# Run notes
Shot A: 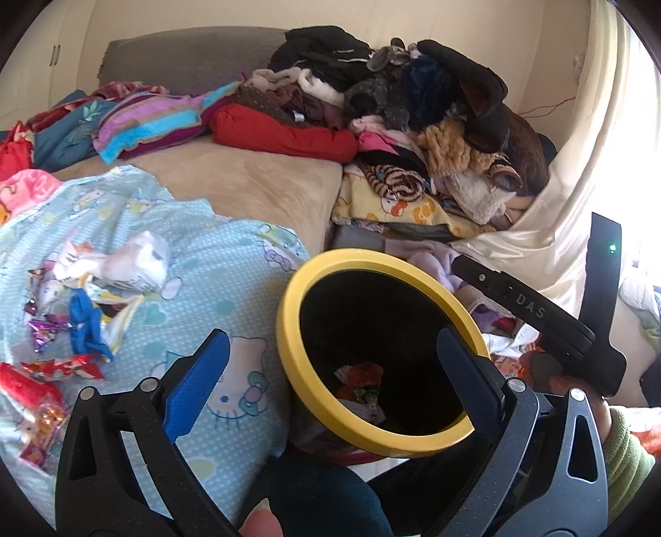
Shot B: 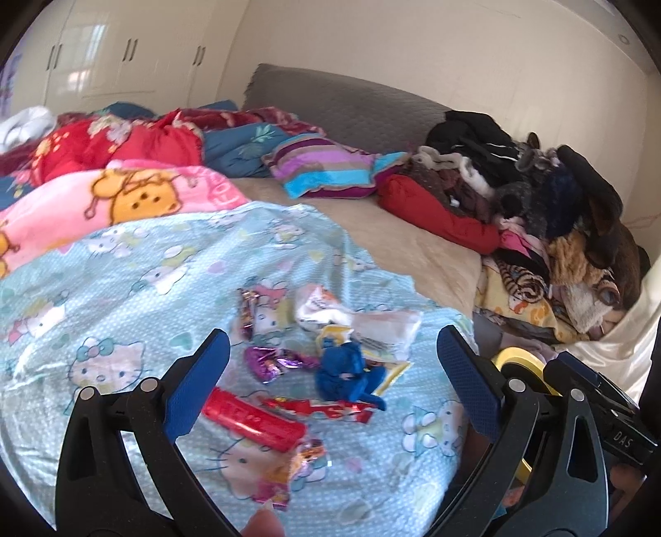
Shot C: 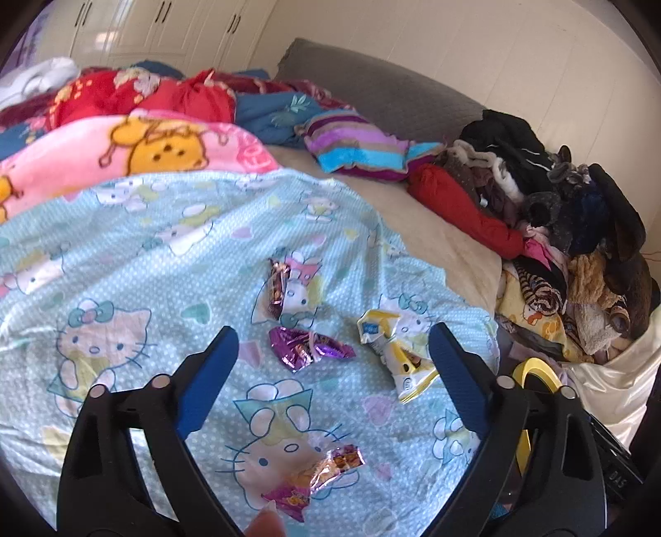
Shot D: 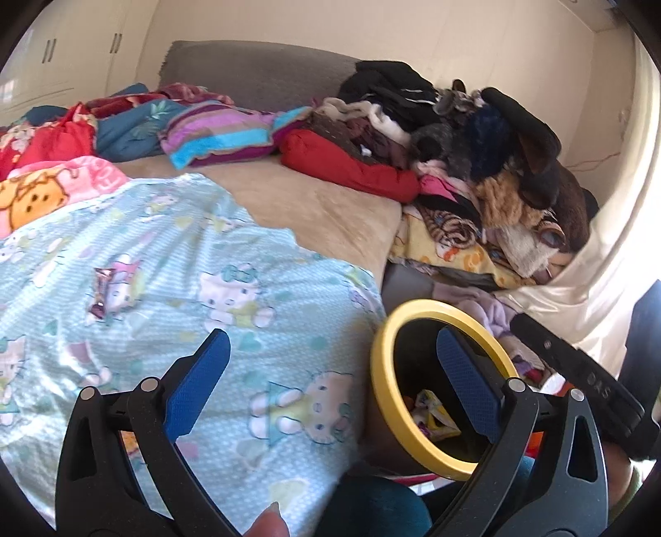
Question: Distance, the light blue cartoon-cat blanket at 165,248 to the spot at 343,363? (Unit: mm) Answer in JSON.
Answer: {"estimate_mm": 297}

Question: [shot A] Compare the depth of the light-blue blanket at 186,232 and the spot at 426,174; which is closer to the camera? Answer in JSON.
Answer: {"estimate": "light-blue blanket at 186,232"}

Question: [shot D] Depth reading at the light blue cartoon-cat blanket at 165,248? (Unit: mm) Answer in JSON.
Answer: {"estimate_mm": 320}

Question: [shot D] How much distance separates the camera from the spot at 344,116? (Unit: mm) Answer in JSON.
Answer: {"estimate_mm": 881}

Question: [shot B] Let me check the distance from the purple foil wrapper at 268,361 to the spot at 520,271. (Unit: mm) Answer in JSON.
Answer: {"estimate_mm": 952}

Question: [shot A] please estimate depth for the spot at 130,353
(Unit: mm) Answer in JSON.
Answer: {"estimate_mm": 171}

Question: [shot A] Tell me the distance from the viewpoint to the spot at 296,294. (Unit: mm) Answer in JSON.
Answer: {"estimate_mm": 252}

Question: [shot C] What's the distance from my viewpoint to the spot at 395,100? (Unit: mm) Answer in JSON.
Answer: {"estimate_mm": 1354}

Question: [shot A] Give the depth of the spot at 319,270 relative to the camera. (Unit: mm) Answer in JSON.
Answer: {"estimate_mm": 298}

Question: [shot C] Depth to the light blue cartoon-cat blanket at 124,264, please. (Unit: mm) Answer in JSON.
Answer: {"estimate_mm": 200}

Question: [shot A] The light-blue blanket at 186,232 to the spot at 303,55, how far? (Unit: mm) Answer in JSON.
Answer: {"estimate_mm": 959}

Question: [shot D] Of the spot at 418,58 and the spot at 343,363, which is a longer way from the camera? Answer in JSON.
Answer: {"estimate": "spot at 418,58"}

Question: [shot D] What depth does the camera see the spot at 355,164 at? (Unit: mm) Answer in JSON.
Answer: {"estimate_mm": 821}

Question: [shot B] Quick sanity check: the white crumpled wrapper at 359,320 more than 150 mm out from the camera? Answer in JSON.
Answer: {"estimate": true}

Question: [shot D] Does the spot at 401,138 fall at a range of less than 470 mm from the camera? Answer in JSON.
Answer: {"estimate": false}

